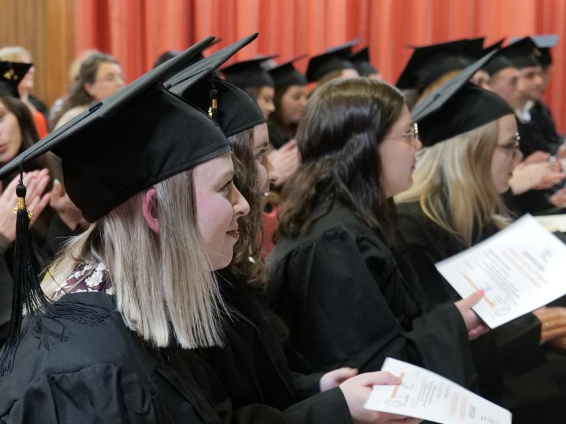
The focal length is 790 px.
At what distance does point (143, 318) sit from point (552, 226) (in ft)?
7.19

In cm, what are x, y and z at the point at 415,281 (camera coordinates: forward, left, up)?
(267, -45, -23)

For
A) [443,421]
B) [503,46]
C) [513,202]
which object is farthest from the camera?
[503,46]

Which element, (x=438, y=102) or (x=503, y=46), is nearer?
(x=438, y=102)

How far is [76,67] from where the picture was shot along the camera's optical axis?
5594mm

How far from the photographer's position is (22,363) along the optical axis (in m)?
1.30

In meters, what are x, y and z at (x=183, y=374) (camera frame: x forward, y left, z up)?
(1.46, 0.19, -0.30)

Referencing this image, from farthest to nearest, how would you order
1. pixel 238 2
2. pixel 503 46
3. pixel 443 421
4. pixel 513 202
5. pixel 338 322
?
pixel 238 2
pixel 503 46
pixel 513 202
pixel 338 322
pixel 443 421

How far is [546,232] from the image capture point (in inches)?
100

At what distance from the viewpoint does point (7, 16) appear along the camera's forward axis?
6144 mm

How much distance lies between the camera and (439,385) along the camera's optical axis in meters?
1.93

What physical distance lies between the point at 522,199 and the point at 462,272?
196 centimetres

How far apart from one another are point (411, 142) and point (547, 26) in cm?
492

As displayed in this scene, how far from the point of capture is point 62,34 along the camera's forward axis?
6.45m

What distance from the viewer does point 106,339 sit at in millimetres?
1309

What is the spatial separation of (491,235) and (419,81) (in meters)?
1.30

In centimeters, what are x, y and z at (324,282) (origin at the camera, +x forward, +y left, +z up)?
(231, -12, -21)

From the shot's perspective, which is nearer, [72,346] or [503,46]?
[72,346]

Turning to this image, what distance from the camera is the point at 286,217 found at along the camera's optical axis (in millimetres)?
2475

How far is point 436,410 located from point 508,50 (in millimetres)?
4106

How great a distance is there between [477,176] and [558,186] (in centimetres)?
221

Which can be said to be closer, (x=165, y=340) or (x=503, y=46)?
(x=165, y=340)

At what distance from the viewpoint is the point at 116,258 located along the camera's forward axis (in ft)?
4.62
